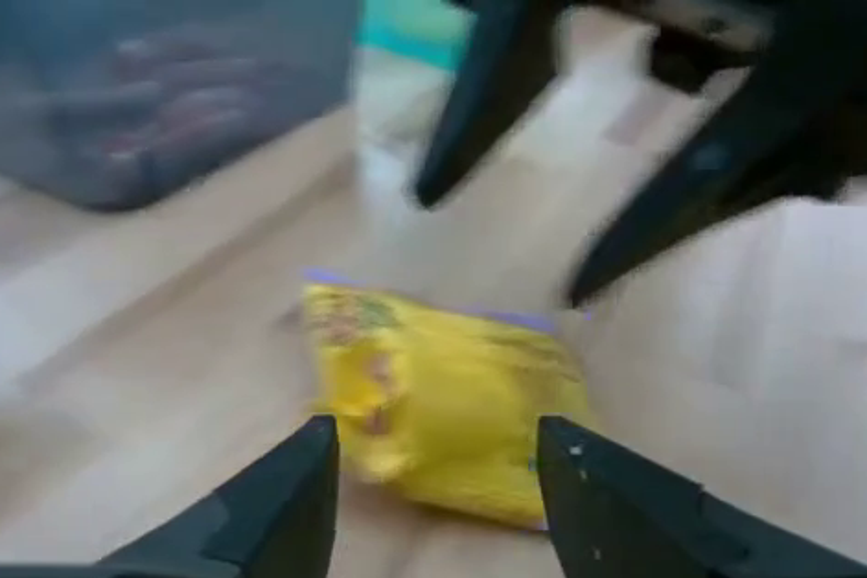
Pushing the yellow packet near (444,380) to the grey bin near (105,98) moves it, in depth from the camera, farther
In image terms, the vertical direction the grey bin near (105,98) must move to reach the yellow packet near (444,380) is down.
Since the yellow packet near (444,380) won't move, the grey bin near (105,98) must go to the right in the image to meet it.
